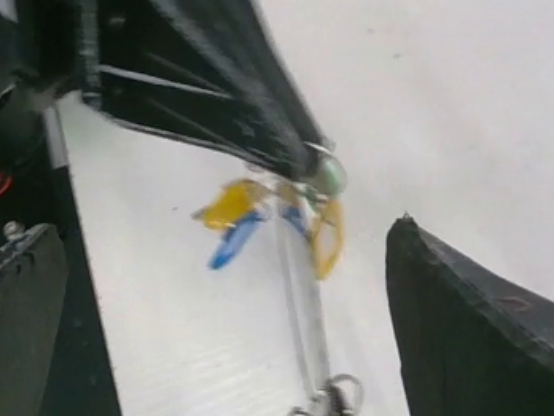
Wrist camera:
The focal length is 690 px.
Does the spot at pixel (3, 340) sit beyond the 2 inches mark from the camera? Yes
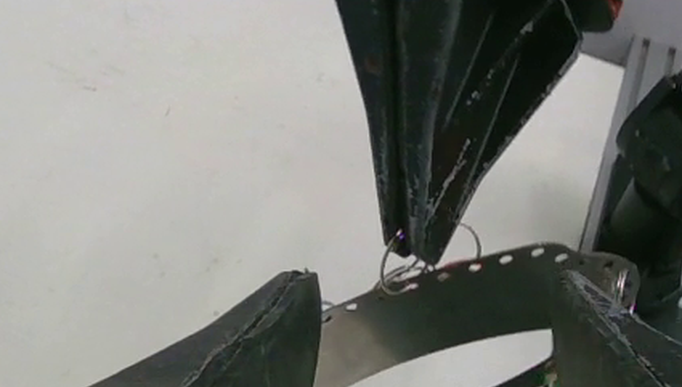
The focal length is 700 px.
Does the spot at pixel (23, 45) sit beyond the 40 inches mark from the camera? No
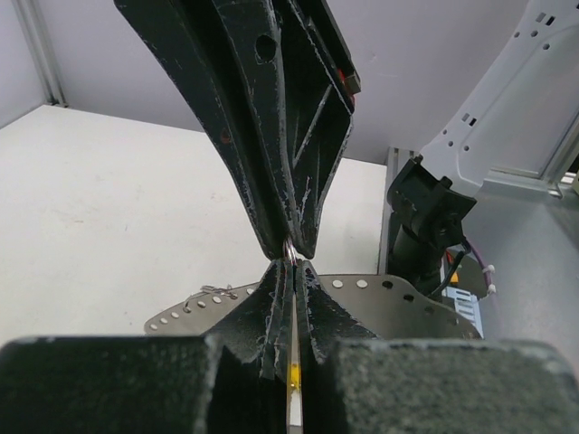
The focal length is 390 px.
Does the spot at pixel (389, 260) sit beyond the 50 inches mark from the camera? No
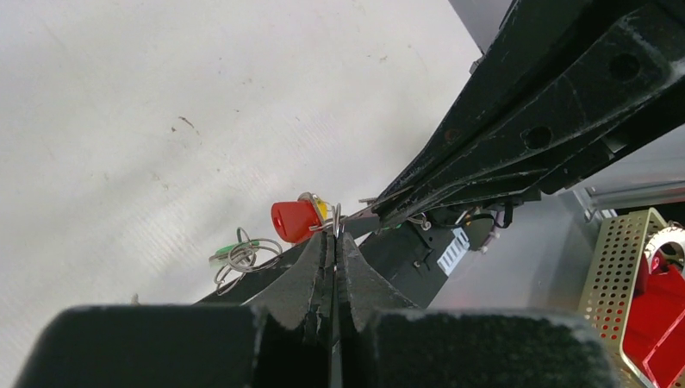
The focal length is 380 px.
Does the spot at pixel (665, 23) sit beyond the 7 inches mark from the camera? No
